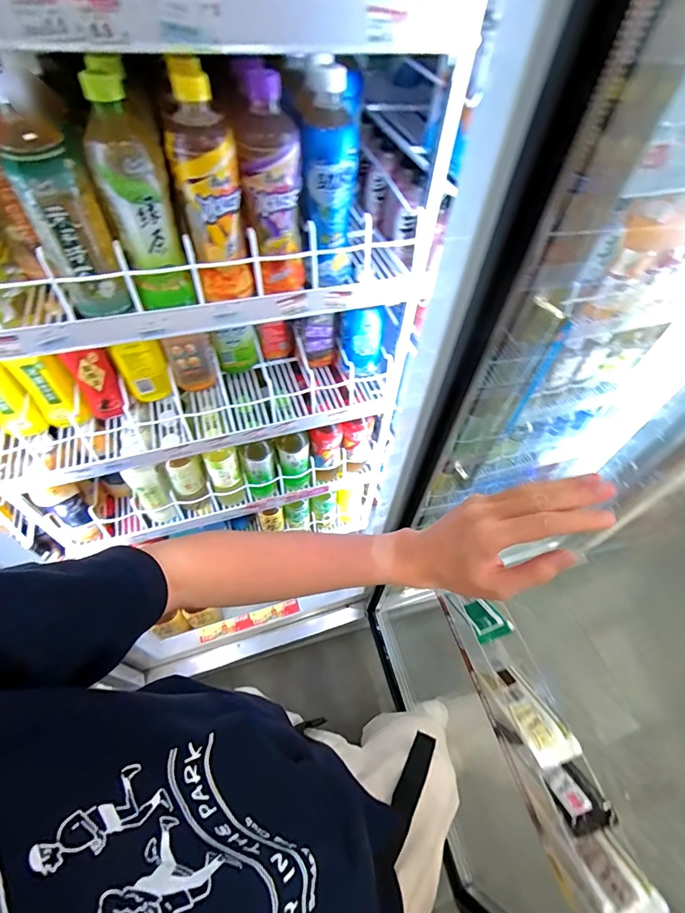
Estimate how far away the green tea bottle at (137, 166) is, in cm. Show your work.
Opposite edges: (86, 55), (187, 305)
Actual span ≈ 29.6 cm
Span in pixels = sqrt((187 - 86)^2 + (305 - 55)^2) = 270 px
Focal length ≈ 390 px
Distance from the camera = focal length * actual span / span in pixels = 390 * 29.6 / 270 = 42.8 cm
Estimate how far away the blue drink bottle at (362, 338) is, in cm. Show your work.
Opposite edges: (360, 309), (360, 377)
Actual span ≈ 12.9 cm
Span in pixels = 377 - 309 = 68 px
Distance from the camera = focal length * actual span / span in pixels = 390 * 12.9 / 68 = 74.0 cm
